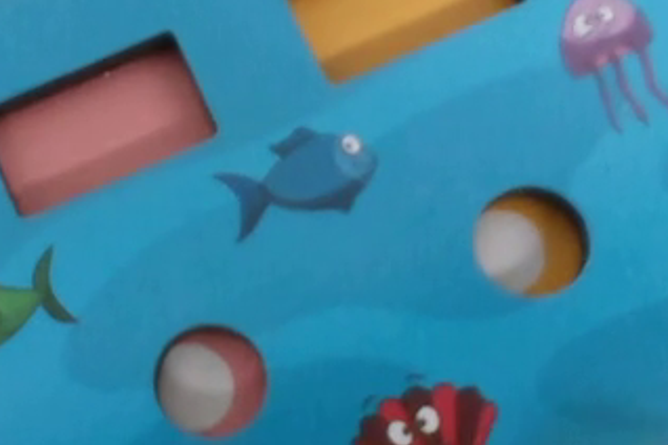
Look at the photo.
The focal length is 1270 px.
In terms of width, is the pink block at (135, 114) larger than 3 centimetres? Yes or no?
no

Keeping the camera still, which direction would the pink block at (135, 114) have to move to be centred left-to-right in the image? Answer left or right.
right

